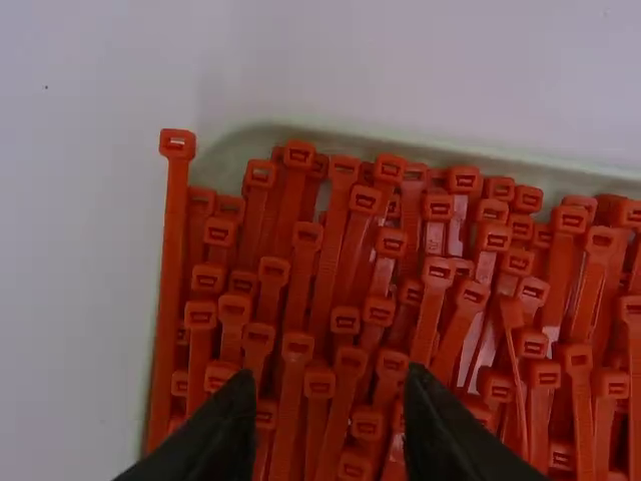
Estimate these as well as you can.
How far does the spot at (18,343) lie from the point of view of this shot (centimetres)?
12.9 centimetres

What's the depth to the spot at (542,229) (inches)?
4.9 inches

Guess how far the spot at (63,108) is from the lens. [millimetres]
129 millimetres

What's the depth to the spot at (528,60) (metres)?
0.132 metres

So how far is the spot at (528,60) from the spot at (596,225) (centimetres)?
6.0 centimetres

